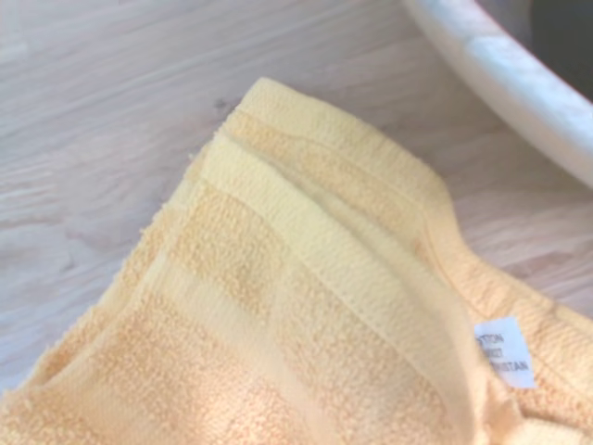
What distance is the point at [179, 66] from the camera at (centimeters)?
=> 23.9
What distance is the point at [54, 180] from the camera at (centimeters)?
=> 23.2
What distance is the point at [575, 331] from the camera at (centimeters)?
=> 19.2
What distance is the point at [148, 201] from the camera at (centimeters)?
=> 22.7
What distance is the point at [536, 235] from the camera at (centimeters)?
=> 21.5
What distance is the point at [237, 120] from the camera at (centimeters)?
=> 22.2
